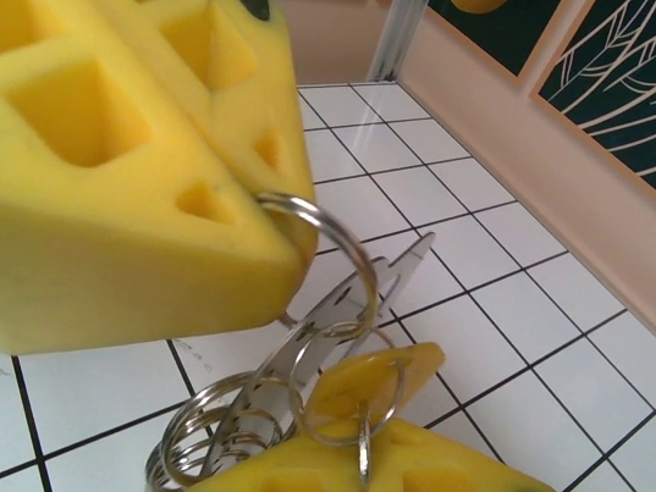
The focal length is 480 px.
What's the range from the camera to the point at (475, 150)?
From the viewpoint of this photo, the point at (475, 150) is 74.7 cm away.
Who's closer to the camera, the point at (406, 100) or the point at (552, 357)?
Of the point at (406, 100) and the point at (552, 357), the one in front from the camera's view is the point at (552, 357).
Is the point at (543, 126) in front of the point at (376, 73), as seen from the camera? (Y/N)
Y
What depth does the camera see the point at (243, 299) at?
The range from the camera to the point at (243, 299) is 6.0 cm.
